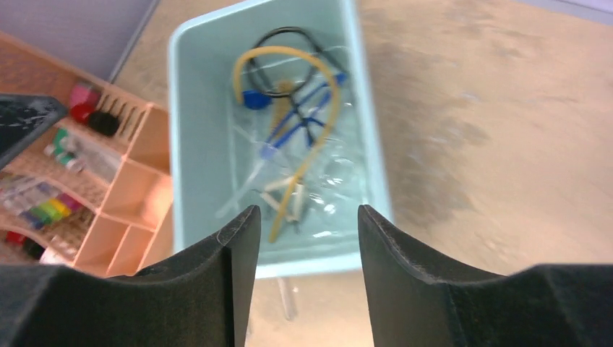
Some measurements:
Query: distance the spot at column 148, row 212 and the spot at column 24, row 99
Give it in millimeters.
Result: Approx. 325 millimeters.
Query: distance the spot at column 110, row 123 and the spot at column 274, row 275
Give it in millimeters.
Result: Approx. 435 millimeters.
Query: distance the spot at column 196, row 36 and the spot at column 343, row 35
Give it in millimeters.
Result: Approx. 172 millimeters.
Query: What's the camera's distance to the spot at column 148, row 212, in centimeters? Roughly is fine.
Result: Approx. 47 centimeters.
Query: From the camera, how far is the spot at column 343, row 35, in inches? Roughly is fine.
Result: Approx. 15 inches.
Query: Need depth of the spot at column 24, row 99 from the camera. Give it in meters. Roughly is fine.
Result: Approx. 0.17 meters.
